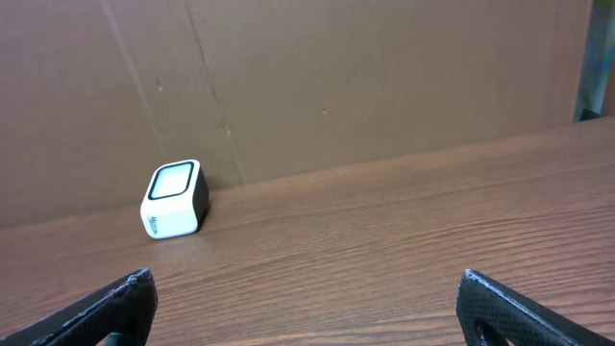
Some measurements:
<question>I need to know which of the spot at pixel column 486, row 222 and the spot at pixel column 434, row 181 is farther from the camera.</question>
<answer>the spot at pixel column 434, row 181</answer>
<question>For this image, determine the depth of the spot at pixel column 322, row 85. I need it in cm. Roughly is fine.</question>
<answer>around 58 centimeters</answer>
<question>What's the camera's distance to the spot at pixel column 493, row 54? I need it in cm. Roughly is fine.</question>
<answer>around 55 centimeters</answer>
<question>Estimate how far from the lens the spot at pixel column 216, row 114 is. I need it in cm. Roughly is fine.</question>
<answer>around 61 centimeters</answer>
<question>For this image, is the spot at pixel column 282, row 185 less than 40 centimeters away from the camera?</question>
<answer>no</answer>
